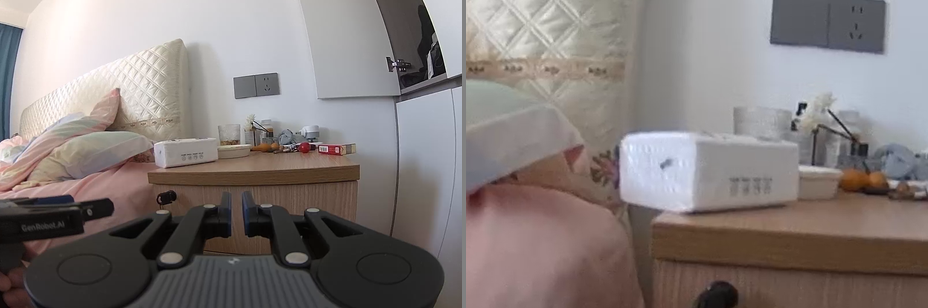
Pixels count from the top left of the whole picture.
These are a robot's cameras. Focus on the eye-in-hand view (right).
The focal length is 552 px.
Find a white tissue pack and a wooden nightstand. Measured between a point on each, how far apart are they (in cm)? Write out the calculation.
White tissue pack: at (709, 172), depth ≈ 40.5 cm
Wooden nightstand: at (892, 250), depth ≈ 36.4 cm
Difference in the image plane ≈ 13.8 cm
Depth difference = 40.5 - 36.4 = 4.1 cm
Total distance = sqrt(difference in the image plane^2 + depth difference^2) = sqrt(13.8^2 + 4.1^2) = 14.4 cm
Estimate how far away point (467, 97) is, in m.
0.410
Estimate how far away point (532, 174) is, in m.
0.524
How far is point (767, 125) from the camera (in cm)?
69.3
